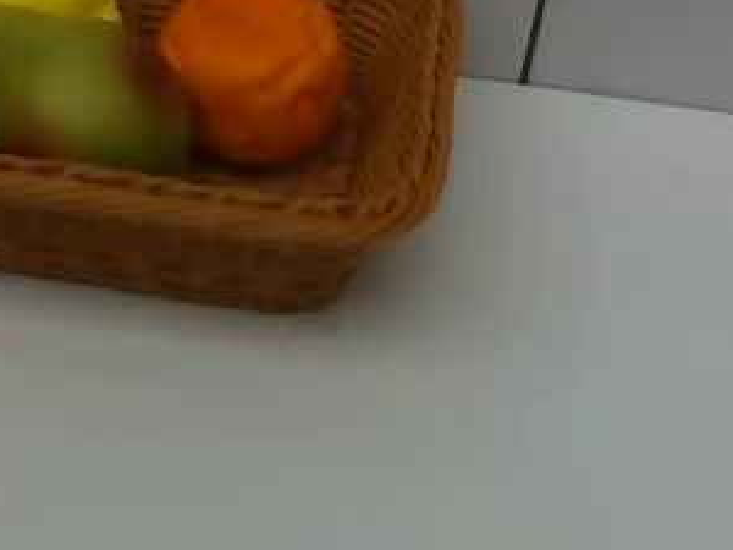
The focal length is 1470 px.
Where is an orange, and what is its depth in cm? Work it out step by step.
Location: (257, 47)
Edges: (194, 96), (340, 33)
Span in pixels = √((340 - 194)² + (96 - 33)²) = 159 px
Real span ≈ 6.2 cm
Distance from the camera = focal length · real span / span in pixels = 1470 · 6.2 / 159 = 57.3 cm
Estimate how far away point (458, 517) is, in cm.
49.3
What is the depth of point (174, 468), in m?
0.498
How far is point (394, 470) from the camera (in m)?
0.505
